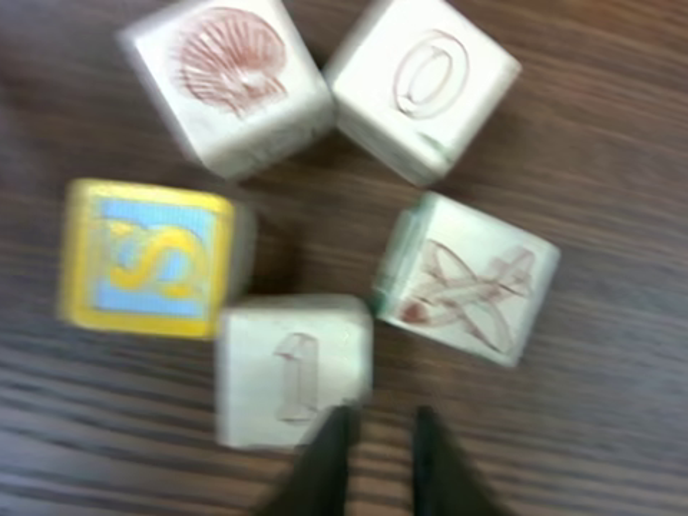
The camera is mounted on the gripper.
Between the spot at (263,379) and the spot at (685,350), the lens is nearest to the spot at (263,379).
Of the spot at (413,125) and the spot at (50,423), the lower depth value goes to the spot at (413,125).
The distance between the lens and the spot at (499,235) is 10 centimeters.
